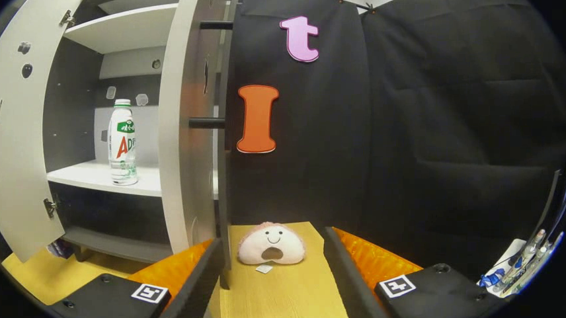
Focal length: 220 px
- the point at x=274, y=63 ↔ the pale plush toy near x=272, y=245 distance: 33.0 inches
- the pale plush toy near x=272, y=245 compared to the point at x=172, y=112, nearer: the point at x=172, y=112
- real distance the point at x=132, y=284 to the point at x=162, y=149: 4.1 inches
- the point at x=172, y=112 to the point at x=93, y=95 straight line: 28.9 inches
